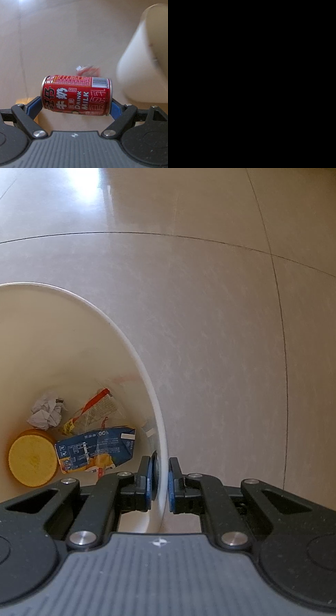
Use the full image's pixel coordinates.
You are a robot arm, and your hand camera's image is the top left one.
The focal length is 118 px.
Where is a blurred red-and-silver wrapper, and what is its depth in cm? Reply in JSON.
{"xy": [88, 70], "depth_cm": 45.3}
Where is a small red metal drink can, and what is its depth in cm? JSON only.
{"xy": [77, 95], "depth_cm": 12.5}
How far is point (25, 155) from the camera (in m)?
0.041
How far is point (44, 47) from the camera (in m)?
0.509
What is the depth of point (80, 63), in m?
0.470
